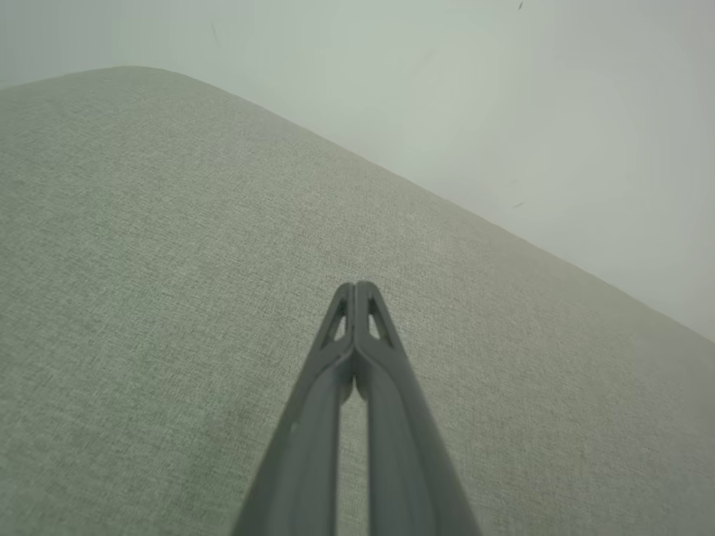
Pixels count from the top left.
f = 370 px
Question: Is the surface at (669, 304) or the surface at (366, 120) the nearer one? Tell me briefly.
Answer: The surface at (366, 120) is nearer the lens.

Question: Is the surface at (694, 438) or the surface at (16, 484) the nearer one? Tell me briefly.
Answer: The surface at (16, 484) is nearer the lens.

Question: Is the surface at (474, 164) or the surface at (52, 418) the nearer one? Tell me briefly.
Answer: The surface at (52, 418) is nearer the lens.

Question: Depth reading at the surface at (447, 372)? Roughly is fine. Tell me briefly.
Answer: Its depth is about 9 inches.

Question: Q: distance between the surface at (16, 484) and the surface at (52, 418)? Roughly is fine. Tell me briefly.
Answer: They're about 1 inch apart.

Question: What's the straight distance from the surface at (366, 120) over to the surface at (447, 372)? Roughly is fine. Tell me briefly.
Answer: 20 inches or so.

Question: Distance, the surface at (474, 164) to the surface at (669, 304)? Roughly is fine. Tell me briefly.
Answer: That's roughly 20 inches.

